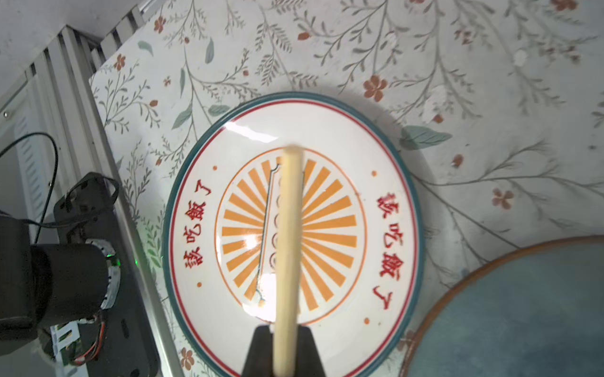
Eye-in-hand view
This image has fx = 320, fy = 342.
Q1. What's the 3D distance point (573, 231) to point (430, 210) in inches?
A1. 3.0

Q2. What's the 3D distance point (94, 12) to point (423, 50) in inches?
A2. 16.8

Q3. What's the 3D distance point (596, 268) to point (48, 206) in inches?
A3. 18.7

Q4. How far away does point (562, 41) sit from the point where this was shot in inches?
A4. 8.2

Q5. Could you check if point (573, 231) is closer to the camera than 10 inches? (Y/N)
A5. Y

Q6. What's the z-distance of point (430, 210) from the camera in inches?
A6. 8.7

